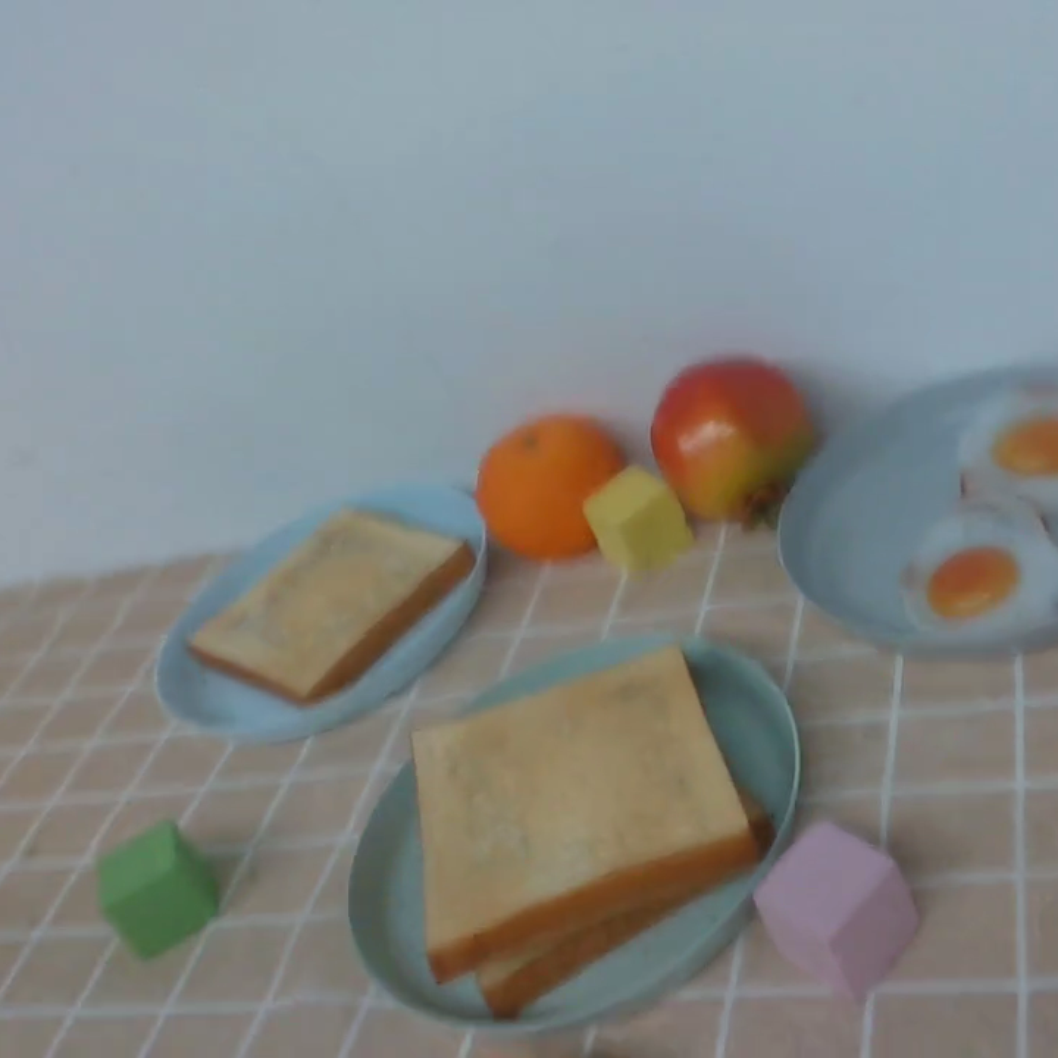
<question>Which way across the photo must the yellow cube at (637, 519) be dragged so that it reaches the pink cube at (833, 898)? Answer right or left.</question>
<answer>Right.</answer>
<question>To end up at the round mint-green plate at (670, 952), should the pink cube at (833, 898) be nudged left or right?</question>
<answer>Left.</answer>
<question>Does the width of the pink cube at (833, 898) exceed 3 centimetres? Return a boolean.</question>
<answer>True</answer>
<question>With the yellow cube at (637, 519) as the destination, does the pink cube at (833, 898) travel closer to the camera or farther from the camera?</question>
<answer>Farther.</answer>
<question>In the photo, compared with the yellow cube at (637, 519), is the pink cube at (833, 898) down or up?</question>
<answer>Down.</answer>
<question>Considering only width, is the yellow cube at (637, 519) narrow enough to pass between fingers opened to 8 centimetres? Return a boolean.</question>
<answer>True</answer>
